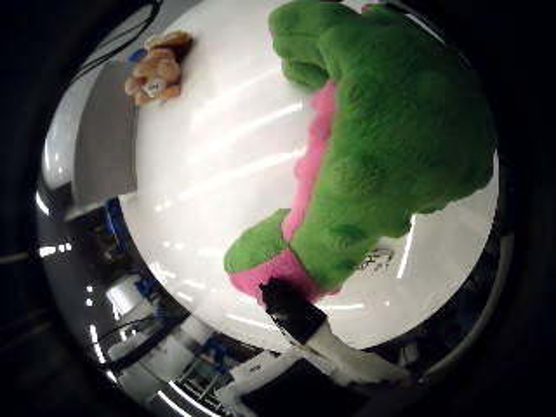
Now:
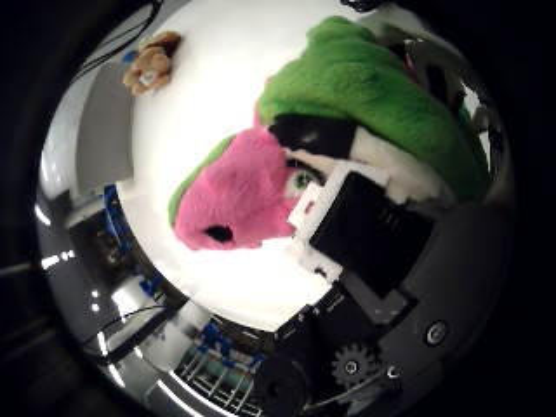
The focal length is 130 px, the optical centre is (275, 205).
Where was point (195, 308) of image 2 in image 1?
[197, 323]
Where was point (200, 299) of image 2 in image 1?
[202, 315]
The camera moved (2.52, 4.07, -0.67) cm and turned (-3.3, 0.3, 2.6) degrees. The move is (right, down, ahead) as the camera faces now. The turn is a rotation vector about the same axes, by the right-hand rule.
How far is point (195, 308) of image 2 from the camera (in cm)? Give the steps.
Same point in image 1: (197, 323)
Lens distortion: too large to triangulate
Depth ≈ 29.6 cm
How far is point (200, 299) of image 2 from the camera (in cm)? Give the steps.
Same point in image 1: (202, 315)
Lens distortion: too large to triangulate
Depth ≈ 27.3 cm
